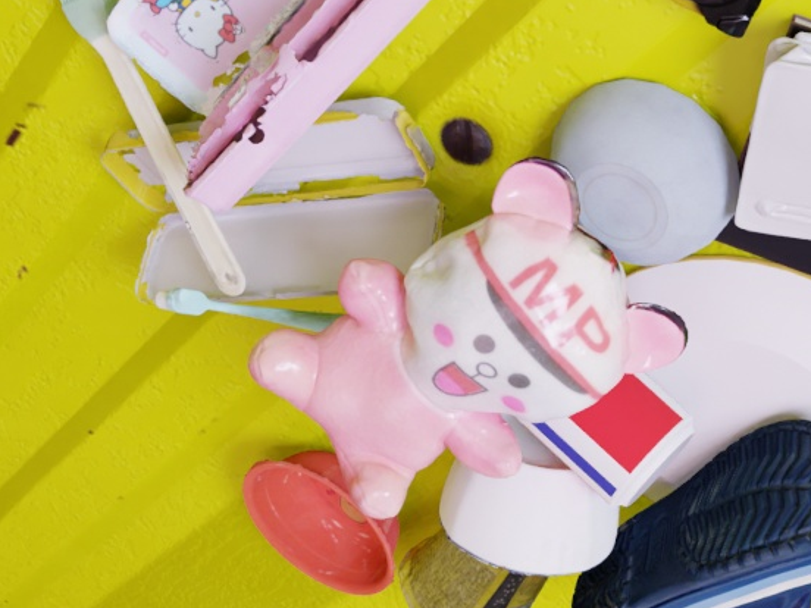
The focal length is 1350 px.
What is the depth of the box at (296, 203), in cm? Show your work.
Edges: (142, 255), (442, 205)
Real size ≈ 17.5 cm
Size in pixels = sqrt((442 - 142)^2 + (255 - 205)^2) = 304 px
Depth = focal length * real size / size in pixels = 1350 * 17.5 / 304 = 77.7 cm
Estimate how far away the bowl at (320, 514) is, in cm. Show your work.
Edges: (259, 462), (385, 589)
Real size ≈ 13.0 cm
Size in pixels = sqrt((385 - 259)^2 + (589 - 462)^2) = 179 px
Depth = focal length * real size / size in pixels = 1350 * 13.0 / 179 = 98.0 cm
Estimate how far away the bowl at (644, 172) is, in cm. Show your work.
Edges: (550, 155), (736, 156)
Real size ≈ 9.8 cm
Size in pixels = sqrt((736 - 550)^2 + (156 - 155)^2) = 186 px
Depth = focal length * real size / size in pixels = 1350 * 9.8 / 186 = 71.1 cm
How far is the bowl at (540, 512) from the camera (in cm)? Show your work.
Edges: (439, 519), (619, 519)
Real size ≈ 11.3 cm
Size in pixels = 619 - 439 = 180 px
Depth = focal length * real size / size in pixels = 1350 * 11.3 / 180 = 84.8 cm
